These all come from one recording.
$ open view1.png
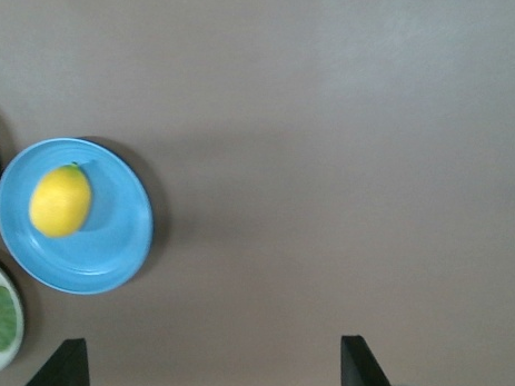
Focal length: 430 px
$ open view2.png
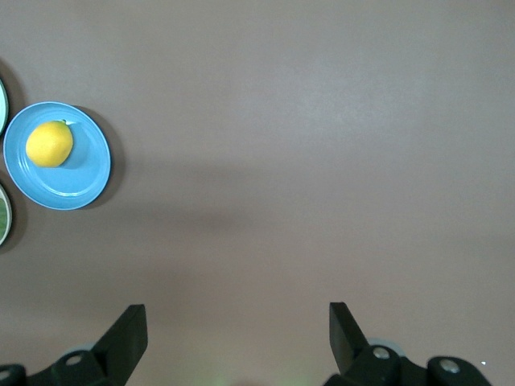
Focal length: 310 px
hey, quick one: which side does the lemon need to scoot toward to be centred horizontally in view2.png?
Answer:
right
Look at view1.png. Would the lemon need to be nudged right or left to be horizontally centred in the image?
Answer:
right
